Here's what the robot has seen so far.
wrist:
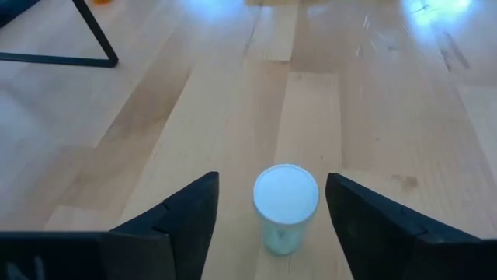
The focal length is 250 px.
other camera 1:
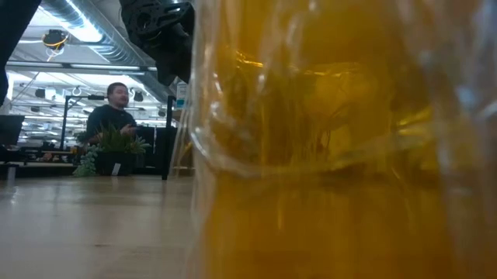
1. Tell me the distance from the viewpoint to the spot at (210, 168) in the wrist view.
roughly 18 cm
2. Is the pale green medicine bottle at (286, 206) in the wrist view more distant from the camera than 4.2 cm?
yes
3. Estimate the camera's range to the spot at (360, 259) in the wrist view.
roughly 8 cm
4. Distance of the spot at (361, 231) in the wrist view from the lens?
roughly 8 cm
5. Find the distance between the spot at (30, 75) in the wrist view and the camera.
roughly 26 cm
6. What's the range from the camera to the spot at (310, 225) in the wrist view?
roughly 15 cm
